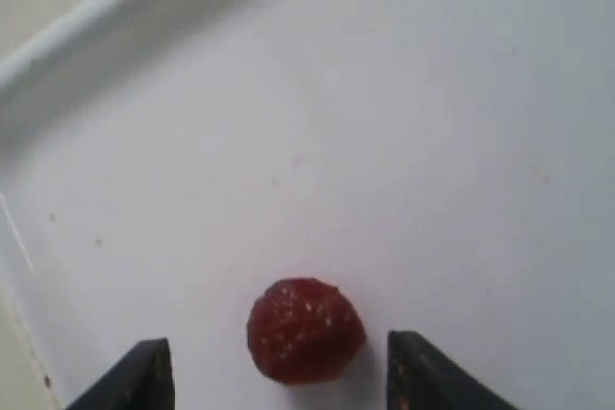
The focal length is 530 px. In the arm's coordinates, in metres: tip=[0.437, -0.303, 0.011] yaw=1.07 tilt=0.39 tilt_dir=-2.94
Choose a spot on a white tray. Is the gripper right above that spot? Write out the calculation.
White tray: pixel (170, 156)
Spot straight below the gripper: (282, 366)
Error right in the picture ≈ -0.038 m
Error up in the picture ≈ 0.052 m
Picture right, in the arm's axes = (cos(yaw), sin(yaw)) = (cos(1.07), sin(1.07)) = (0.480, 0.877)
Picture up, in the arm's axes = (-sin(yaw), cos(yaw)) = (-0.877, 0.480)
Move = error right * picture right + error up * picture up = -0.038 * (0.480, 0.877) + 0.052 * (-0.877, 0.480) = (-0.064, -0.008) m
Target = tip + move = (0.437, -0.303) + (-0.064, -0.008) = (0.373, -0.311) m
Distance to move = sqrt((-0.064)^2 + (-0.008)^2) = 0.064 m
Lined up (within 0.02 m)? 0.064 >= 0.02, so no
